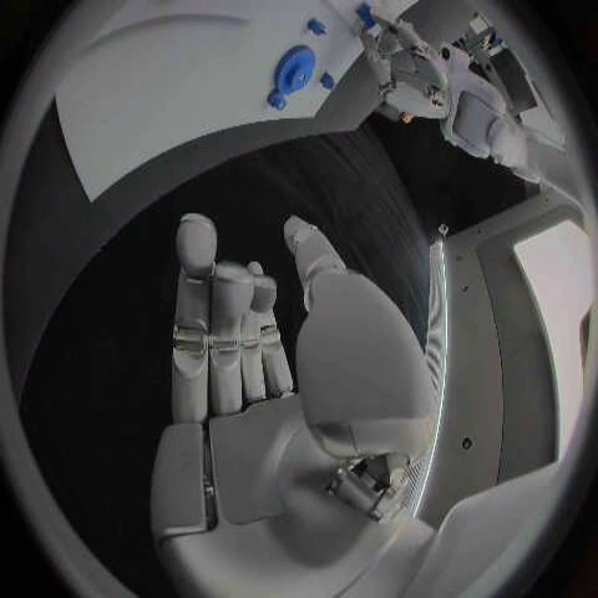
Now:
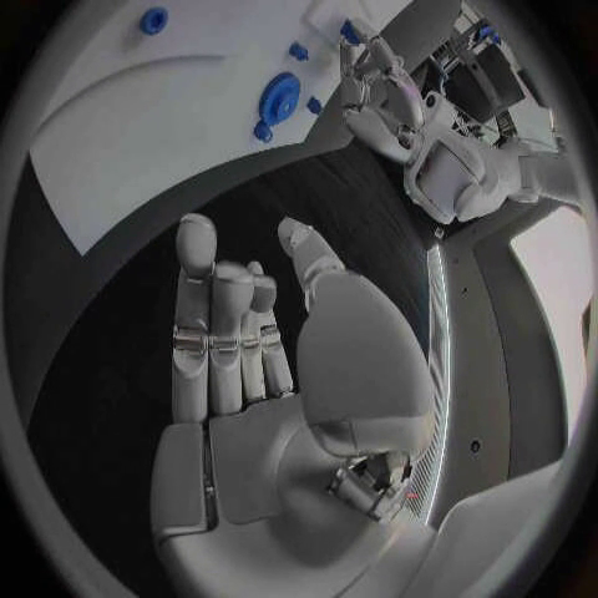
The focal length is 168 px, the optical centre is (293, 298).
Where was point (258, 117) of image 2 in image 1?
[273, 85]
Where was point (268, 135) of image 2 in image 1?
[281, 103]
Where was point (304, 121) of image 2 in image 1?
[317, 95]
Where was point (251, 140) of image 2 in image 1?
[264, 106]
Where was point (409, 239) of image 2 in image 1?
[413, 231]
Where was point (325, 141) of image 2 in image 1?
[336, 119]
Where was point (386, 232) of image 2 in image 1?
[391, 221]
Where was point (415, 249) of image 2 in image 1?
[418, 242]
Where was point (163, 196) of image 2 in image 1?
[174, 152]
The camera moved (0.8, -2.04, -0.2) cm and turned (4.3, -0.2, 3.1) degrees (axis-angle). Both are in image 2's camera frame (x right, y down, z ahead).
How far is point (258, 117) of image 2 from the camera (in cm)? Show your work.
In image 1: (273, 85)
Lens distortion: too large to triangulate
Depth ≈ 16.4 cm
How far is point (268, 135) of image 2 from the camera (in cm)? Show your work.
In image 1: (281, 103)
Lens distortion: too large to triangulate
Depth ≈ 18.0 cm
